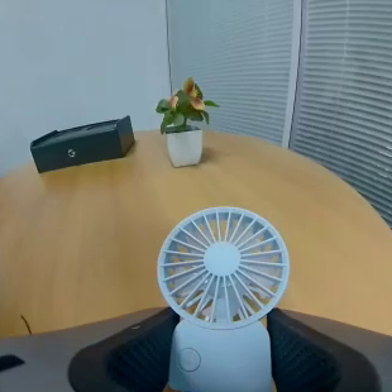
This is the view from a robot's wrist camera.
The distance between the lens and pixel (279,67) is 63.3 cm.
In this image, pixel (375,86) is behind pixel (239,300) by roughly 28.8 cm.
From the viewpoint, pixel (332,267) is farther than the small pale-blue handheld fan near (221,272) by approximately 5.3 cm.
